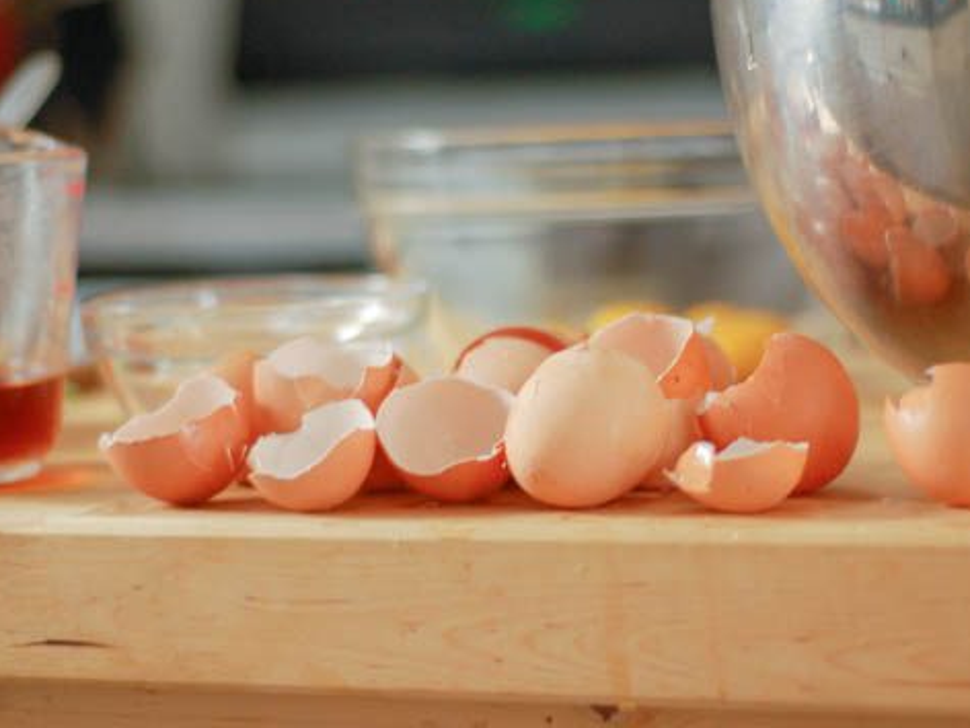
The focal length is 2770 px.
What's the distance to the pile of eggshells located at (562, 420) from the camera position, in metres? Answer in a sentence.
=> The estimated depth of the pile of eggshells located at (562, 420) from the camera is 0.777 metres.
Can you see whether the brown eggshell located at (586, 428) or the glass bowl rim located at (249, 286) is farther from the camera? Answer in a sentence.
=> Of the brown eggshell located at (586, 428) and the glass bowl rim located at (249, 286), the more distant from the viewpoint is the glass bowl rim.
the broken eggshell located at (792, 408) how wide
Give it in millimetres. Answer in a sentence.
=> The true width of the broken eggshell located at (792, 408) is 44 millimetres.
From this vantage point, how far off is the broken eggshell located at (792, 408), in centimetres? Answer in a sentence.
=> The broken eggshell located at (792, 408) appears at a camera distance of 79.6 centimetres.
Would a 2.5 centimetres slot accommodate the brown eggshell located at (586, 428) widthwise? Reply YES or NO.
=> NO.
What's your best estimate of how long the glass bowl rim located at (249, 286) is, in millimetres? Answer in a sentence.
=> The longest measurement of the glass bowl rim located at (249, 286) is around 135 millimetres.
